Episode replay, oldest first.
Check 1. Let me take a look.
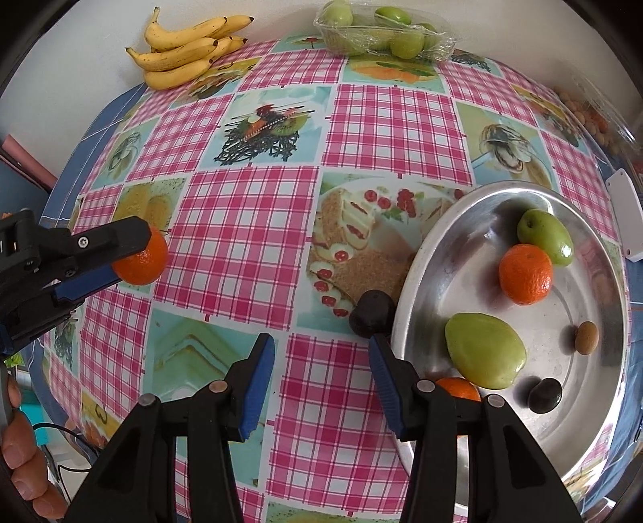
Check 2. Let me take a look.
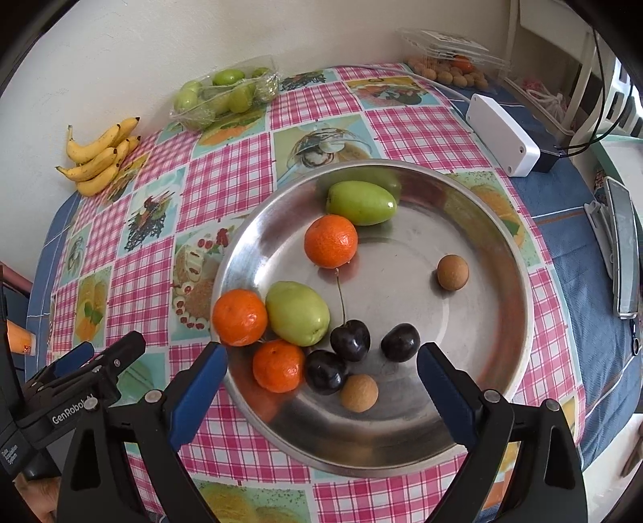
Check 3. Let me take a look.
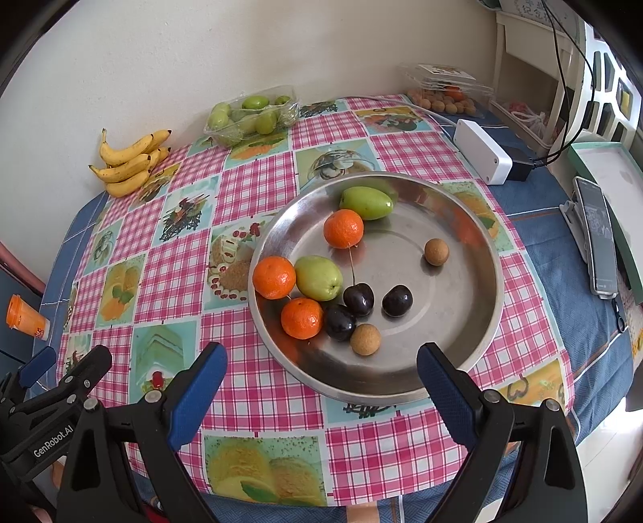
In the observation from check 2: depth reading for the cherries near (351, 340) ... 155 millimetres
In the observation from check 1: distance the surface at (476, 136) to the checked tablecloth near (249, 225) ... 222 millimetres
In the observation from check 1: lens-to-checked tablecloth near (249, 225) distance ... 176 millimetres
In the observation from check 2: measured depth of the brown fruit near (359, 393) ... 143 millimetres
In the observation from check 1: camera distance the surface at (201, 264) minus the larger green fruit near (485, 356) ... 71 millimetres
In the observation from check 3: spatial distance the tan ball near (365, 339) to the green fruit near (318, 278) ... 63 millimetres
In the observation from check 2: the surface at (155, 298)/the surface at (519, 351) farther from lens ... the surface at (155, 298)
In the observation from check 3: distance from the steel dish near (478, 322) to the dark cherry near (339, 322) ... 122 millimetres
